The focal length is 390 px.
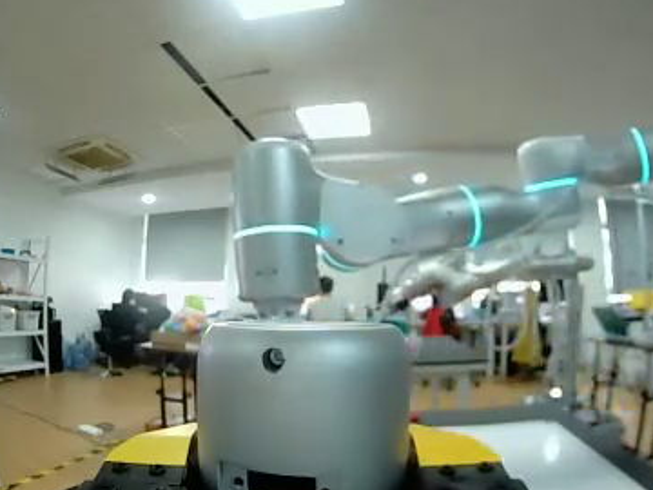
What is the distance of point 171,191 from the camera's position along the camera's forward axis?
4814 mm

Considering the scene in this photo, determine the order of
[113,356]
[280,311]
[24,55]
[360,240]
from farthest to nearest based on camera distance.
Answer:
1. [113,356]
2. [24,55]
3. [360,240]
4. [280,311]

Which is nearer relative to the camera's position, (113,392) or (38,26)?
(38,26)

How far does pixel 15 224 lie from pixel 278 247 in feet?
16.619

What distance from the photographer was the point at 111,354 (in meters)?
4.530

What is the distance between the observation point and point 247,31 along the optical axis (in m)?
2.130

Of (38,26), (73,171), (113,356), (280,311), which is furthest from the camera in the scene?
(113,356)

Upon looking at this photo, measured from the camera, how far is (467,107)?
310.4 cm

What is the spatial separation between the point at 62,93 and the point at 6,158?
74.63 inches

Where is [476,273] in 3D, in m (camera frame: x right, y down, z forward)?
(0.663, 0.119, 1.612)

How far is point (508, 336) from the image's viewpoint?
4533 millimetres

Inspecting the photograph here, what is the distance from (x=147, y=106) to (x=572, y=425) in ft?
11.206

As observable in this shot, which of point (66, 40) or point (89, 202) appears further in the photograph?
point (89, 202)

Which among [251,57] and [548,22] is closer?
[548,22]

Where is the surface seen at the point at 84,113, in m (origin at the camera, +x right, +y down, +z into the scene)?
(-2.121, -1.199, 2.776)

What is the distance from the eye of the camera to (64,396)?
9.496 feet

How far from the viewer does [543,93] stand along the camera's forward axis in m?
2.696

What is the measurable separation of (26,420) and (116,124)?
272.4 cm

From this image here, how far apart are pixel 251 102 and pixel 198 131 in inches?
30.24

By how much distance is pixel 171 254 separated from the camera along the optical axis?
5.387 m

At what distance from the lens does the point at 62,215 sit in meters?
4.475

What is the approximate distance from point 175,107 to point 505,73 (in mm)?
2702

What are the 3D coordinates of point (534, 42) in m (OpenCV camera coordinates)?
(1.422, -1.391, 2.083)
